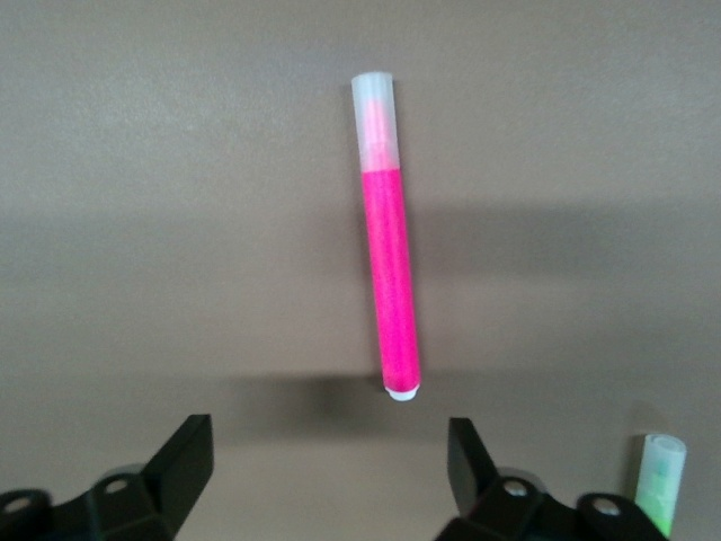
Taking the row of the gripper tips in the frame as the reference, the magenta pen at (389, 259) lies above it.
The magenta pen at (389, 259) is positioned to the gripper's right.
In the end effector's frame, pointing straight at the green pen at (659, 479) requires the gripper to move down.
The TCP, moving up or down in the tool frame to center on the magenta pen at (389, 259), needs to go 6.3 cm up.
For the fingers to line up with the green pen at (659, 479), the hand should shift 14.6 cm right.
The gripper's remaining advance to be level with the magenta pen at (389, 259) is 1.7 cm.
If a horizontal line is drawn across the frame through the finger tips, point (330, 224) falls above it.
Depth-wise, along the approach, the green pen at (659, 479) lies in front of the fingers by 2.8 cm.
